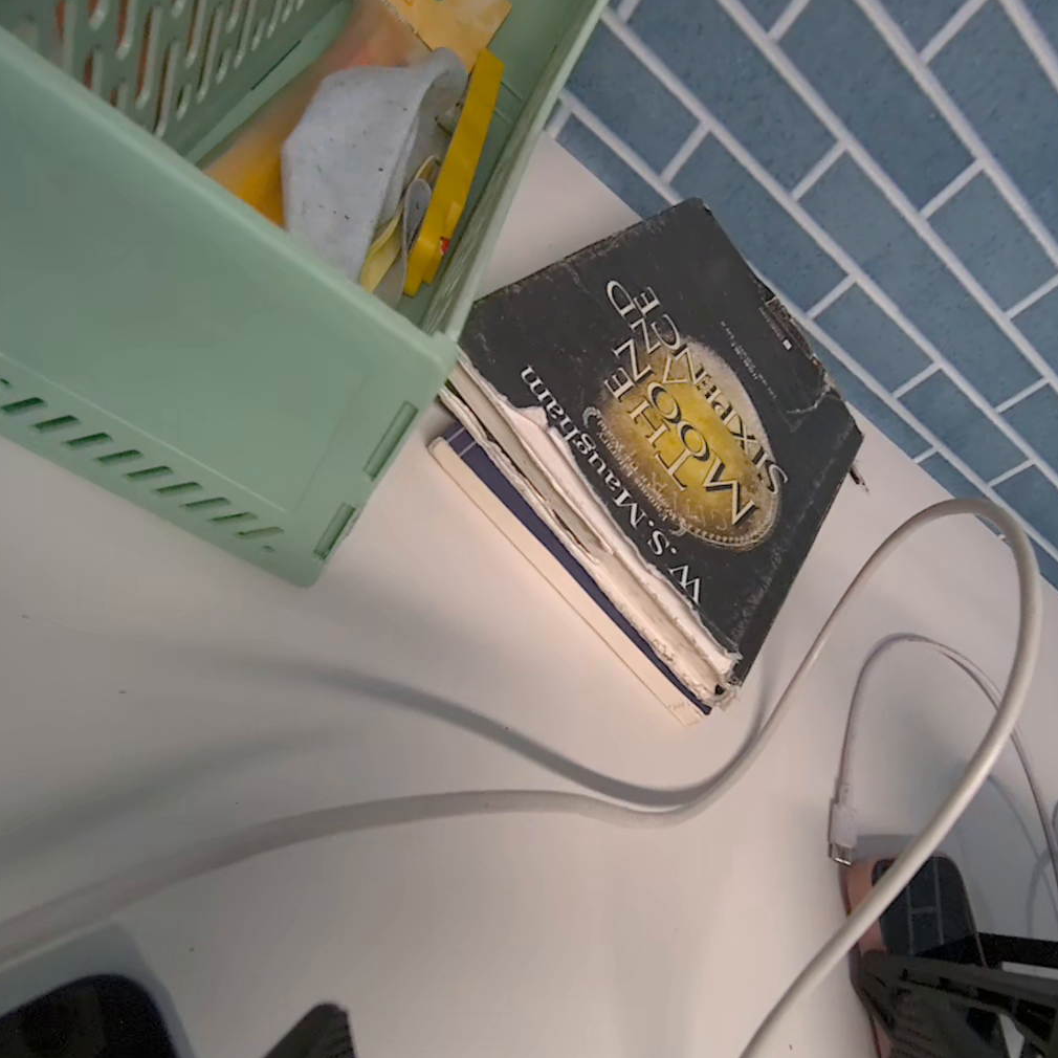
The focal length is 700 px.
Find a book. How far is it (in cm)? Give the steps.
Position in the image: (663, 434)
Edge pixels: (521, 281), (795, 573)
Size in the image = √((795 - 521)² + (573 - 281)²) = 400 px
True size ≈ 14.7 cm
Distance = focal length · true size / size in the image = 700 · 14.7 / 400 = 25.7 cm
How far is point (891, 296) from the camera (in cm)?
43.2
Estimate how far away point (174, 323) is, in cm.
12.9
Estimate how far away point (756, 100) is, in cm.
35.7
